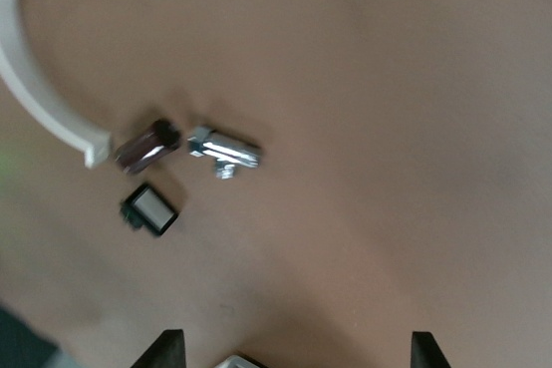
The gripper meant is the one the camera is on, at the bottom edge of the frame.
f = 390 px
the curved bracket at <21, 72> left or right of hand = left
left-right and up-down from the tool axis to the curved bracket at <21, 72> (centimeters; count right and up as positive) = -25.2, 16.4
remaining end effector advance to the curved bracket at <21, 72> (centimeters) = 18.4
